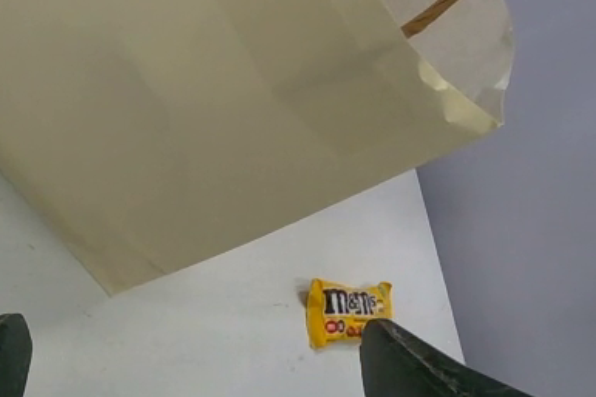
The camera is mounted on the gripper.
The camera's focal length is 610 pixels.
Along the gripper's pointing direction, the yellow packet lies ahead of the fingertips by 0.244 metres.
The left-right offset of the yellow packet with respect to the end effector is 0.122 metres to the right.
